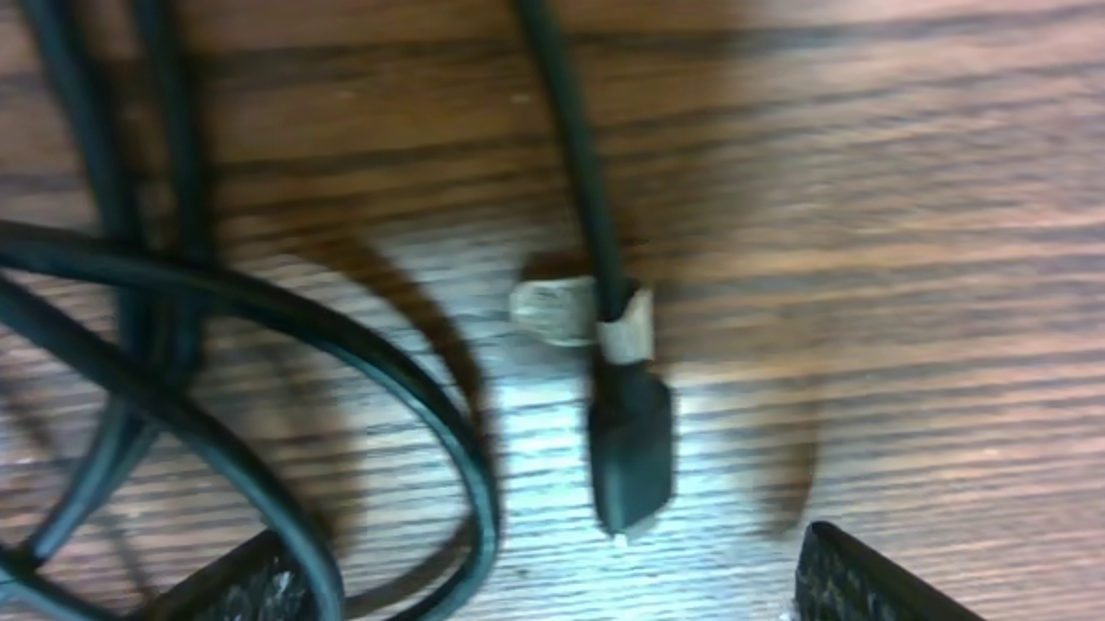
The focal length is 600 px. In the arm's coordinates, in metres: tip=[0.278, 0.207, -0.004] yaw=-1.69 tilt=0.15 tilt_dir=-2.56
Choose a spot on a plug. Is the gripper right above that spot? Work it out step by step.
Plug: pixel (629, 445)
Where the gripper would land: (565, 529)
Offset right in the image ~ 0.007 m
Offset up in the image ~ 0.023 m
Image right, in the arm's axes = (cos(yaw), sin(yaw)) = (cos(-1.69), sin(-1.69)) = (-0.119, -0.993)
Image up, in the arm's axes = (-sin(yaw), cos(yaw)) = (0.993, -0.119)
Move = offset right * image right + offset up * image up = 0.007 * (-0.119, -0.993) + 0.023 * (0.993, -0.119) = (0.022, -0.010) m
New position = tip + move = (0.278, 0.207) + (0.022, -0.010) = (0.300, 0.197) m
Length of the move = sqrt(0.022**2 + (-0.010)**2) = 0.024 m
Lined up (within 0.02 m)? 0.024 >= 0.02, so no
